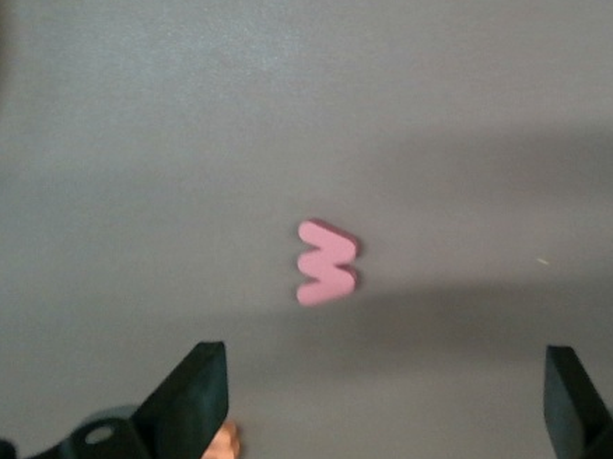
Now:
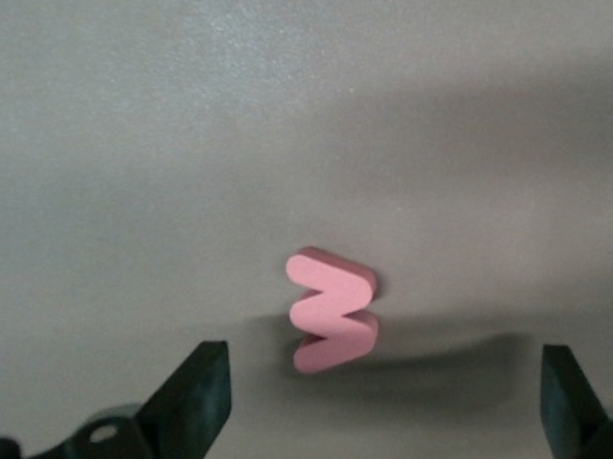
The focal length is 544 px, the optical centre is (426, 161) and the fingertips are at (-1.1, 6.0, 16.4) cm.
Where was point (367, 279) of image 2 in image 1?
[354, 242]
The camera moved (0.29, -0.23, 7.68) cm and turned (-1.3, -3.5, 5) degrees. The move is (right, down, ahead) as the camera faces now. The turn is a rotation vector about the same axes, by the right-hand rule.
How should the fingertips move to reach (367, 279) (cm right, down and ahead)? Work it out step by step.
Match in image 1: (354, 242)
Lens distortion: small
Corrected for the turn = (354, 242) rotated by (1.3, 3.5, -5) degrees = (394, 233)
Parallax in y = 233 − 279 = -46 px
Pixels from centre = 233 − 161 = 72 px
Depth = (focal length × move down − pixels from centre × move ahead) / parallax = (544 × (-0.23) − 72 × 7.68) / (-46) = (-125.12 − 552.96) / (-46) = -678.08 / (-46) = 14.7 cm
Right of the camera = (x − centre x) × depth / focal length = (367 − 426) × 14.7 / 544 = -1.6 cm
Down from the camera = (y − centre y) × depth / focal length = (279 − 161) × 14.7 / 544 = 3.2 cm
Offset = (right, down, depth) − fingertips = (-1.6, 3.2, 14.7) − (-1.1, 6.0, 16.4) = (-0.5, -2.8, -1.7) cm
Between the fingers? no
